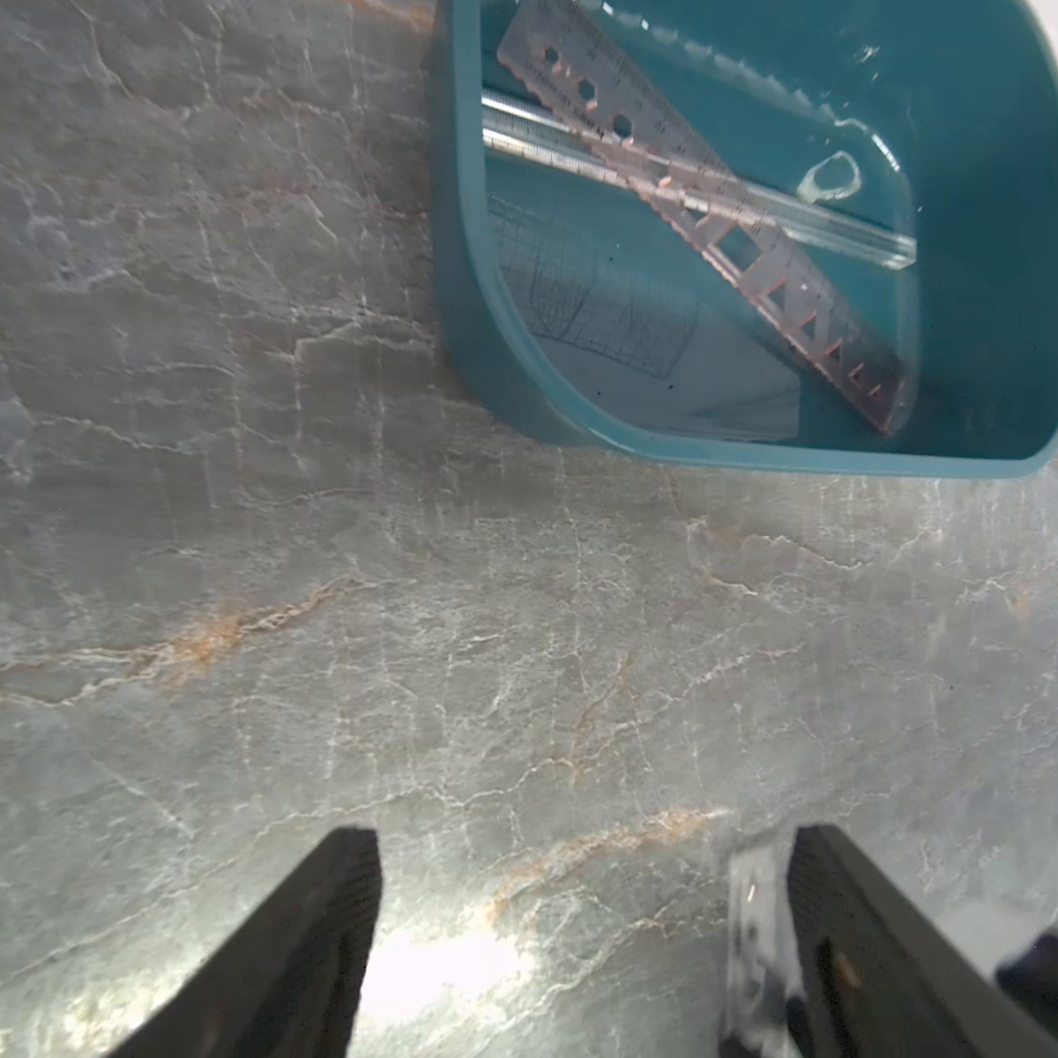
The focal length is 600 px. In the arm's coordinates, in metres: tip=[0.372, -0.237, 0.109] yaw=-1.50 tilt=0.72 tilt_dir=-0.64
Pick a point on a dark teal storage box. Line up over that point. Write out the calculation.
Dark teal storage box: at (605, 343)
Spot straight below the gripper: (422, 723)
Offset right in the picture ~ 0.060 m
Offset up in the picture ~ 0.113 m
Picture right, in the arm's axes = (cos(yaw), sin(yaw)) = (cos(-1.50), sin(-1.50)) = (0.071, -0.997)
Picture up, in the arm's axes = (-sin(yaw), cos(yaw)) = (0.997, 0.071)
Move = offset right * picture right + offset up * picture up = 0.060 * (0.071, -0.997) + 0.113 * (0.997, 0.071) = (0.117, -0.052) m
Goal = tip + move = (0.372, -0.237) + (0.117, -0.052) = (0.489, -0.289) m
Distance to move = sqrt(0.117**2 + (-0.052)**2) = 0.128 m
Lined up before the move (within 0.02 m)? 0.128 >= 0.02, so no
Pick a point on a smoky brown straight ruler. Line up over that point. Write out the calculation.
Smoky brown straight ruler: at (558, 49)
Spot straight below the gripper: (422, 723)
Offset right in the picture ~ 0.043 m
Offset up in the picture ~ 0.204 m
Picture right, in the arm's axes = (cos(yaw), sin(yaw)) = (cos(-1.50), sin(-1.50)) = (0.071, -0.997)
Picture up, in the arm's axes = (-sin(yaw), cos(yaw)) = (0.997, 0.071)
Move = offset right * picture right + offset up * picture up = 0.043 * (0.071, -0.997) + 0.204 * (0.997, 0.071) = (0.206, -0.028) m
Goal = tip + move = (0.372, -0.237) + (0.206, -0.028) = (0.578, -0.265) m
Distance to move = sqrt(0.206**2 + (-0.028)**2) = 0.208 m
Lined up before the move (within 0.02 m)? 0.208 >= 0.02, so no
